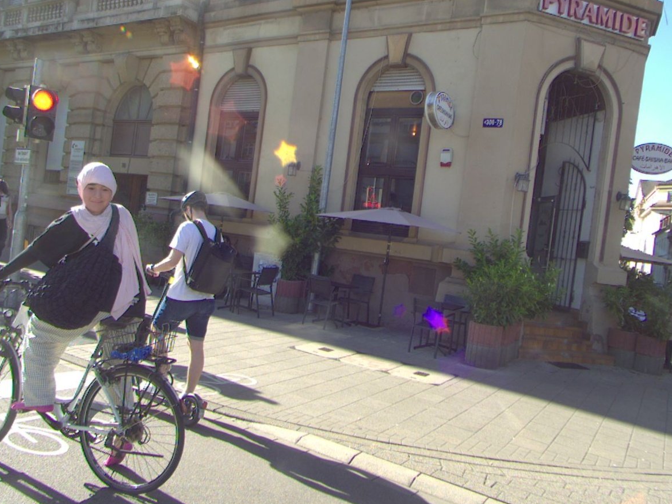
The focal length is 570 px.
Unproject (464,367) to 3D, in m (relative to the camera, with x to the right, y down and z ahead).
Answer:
(1.84, 1.59, 8.11)

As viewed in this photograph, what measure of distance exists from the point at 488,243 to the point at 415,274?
151cm

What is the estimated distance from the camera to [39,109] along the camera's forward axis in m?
8.28

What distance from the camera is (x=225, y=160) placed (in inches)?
568

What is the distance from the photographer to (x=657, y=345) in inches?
380

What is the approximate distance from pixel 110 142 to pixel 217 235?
12.6m

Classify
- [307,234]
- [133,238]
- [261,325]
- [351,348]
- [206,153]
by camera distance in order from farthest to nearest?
[206,153]
[307,234]
[261,325]
[351,348]
[133,238]

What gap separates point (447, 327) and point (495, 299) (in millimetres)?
1833

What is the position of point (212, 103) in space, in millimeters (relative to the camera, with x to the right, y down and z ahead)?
(-2958, -3422, 13639)

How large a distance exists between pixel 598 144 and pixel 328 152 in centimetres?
509

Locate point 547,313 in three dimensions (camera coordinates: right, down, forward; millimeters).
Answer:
(3846, 1076, 10320)

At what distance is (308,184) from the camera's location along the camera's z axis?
11957 millimetres

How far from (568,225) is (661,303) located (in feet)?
8.76

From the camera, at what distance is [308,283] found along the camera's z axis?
1138cm

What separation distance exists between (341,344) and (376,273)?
269 centimetres

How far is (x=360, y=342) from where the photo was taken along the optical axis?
9040 mm

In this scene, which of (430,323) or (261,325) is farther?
(430,323)

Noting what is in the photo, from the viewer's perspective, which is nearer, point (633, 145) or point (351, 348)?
point (351, 348)

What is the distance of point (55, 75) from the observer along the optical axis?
16.8 meters

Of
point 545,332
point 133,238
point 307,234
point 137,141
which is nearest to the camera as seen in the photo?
point 133,238

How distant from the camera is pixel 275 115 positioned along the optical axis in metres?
12.6

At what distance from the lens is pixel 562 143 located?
11554 millimetres

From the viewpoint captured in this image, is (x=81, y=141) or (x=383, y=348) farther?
(x=81, y=141)
